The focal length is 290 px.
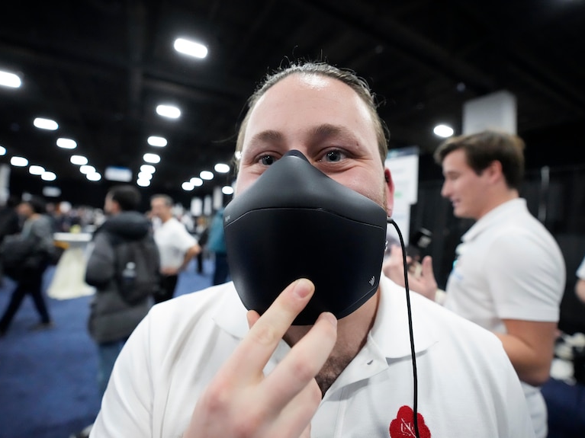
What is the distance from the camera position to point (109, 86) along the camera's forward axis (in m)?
5.41

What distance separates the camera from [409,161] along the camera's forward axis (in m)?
2.49

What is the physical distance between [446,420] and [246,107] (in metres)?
1.16

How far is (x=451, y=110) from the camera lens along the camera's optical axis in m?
6.56

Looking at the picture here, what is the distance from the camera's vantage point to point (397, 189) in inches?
99.6

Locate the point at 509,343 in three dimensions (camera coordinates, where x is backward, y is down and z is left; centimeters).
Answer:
(-99, 42, -73)

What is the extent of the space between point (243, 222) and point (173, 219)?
113 inches

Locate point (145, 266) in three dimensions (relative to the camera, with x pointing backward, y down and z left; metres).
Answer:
(-2.18, 0.35, 1.09)

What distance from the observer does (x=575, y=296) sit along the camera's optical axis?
162 inches

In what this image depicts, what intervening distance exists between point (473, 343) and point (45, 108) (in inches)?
133

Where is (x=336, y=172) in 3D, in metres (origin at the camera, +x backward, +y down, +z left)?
(-0.71, -0.11, -0.11)

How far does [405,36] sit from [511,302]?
3643 mm

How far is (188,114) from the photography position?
565 centimetres

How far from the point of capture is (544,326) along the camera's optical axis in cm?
101

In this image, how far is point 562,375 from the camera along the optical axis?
3105 millimetres

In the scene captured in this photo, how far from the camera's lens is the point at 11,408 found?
222 cm

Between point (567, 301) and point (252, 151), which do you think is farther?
point (567, 301)

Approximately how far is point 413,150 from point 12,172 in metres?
2.62

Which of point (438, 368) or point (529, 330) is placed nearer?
point (438, 368)

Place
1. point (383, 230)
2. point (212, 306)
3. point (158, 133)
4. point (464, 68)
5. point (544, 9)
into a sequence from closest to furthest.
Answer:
1. point (383, 230)
2. point (212, 306)
3. point (158, 133)
4. point (544, 9)
5. point (464, 68)

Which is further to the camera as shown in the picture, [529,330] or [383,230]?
[529,330]

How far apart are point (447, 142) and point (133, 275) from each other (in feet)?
7.07

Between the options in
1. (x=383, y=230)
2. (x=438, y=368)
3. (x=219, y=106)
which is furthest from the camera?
(x=219, y=106)
